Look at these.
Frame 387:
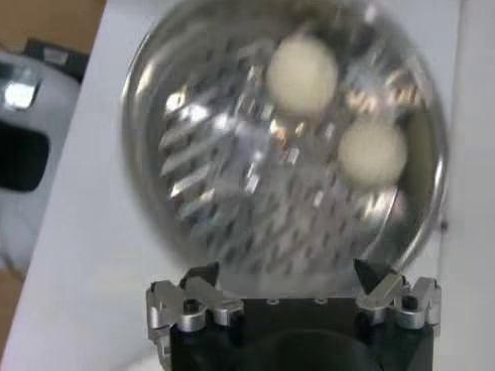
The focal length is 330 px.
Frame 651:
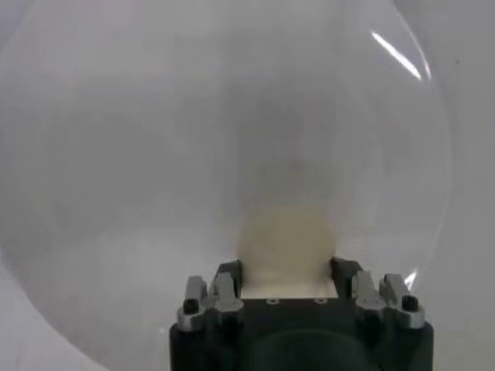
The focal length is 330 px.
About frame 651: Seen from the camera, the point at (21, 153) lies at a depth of 21.0 cm.
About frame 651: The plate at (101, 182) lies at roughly 22.6 cm from the camera.
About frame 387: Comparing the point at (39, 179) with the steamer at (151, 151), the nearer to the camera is the steamer at (151, 151).
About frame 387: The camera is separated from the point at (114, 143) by 47.4 cm.
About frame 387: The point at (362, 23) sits 32.1 cm from the camera.
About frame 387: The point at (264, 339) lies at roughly 13.5 cm from the camera.
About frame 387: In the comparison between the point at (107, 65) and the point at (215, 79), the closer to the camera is the point at (215, 79).
